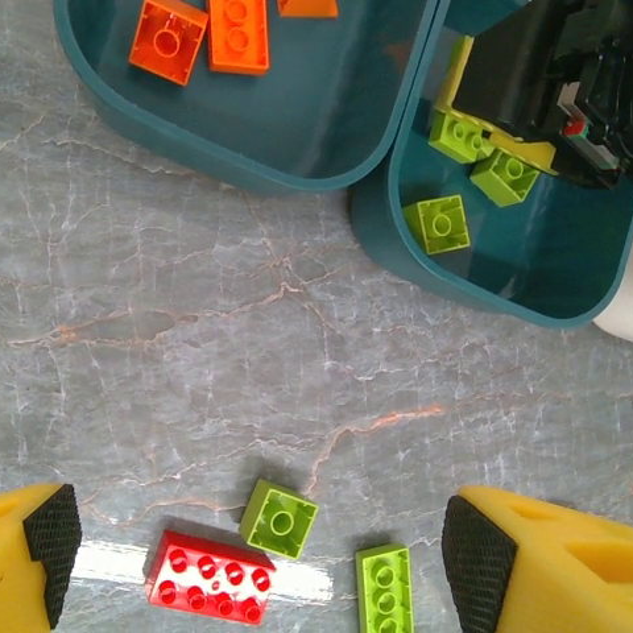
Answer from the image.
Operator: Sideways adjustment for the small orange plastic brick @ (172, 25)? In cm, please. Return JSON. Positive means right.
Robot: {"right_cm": -4.6}
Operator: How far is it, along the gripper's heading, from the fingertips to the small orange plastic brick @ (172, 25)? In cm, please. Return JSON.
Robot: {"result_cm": 22.8}
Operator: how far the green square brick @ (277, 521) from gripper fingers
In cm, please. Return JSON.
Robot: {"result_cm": 20.8}
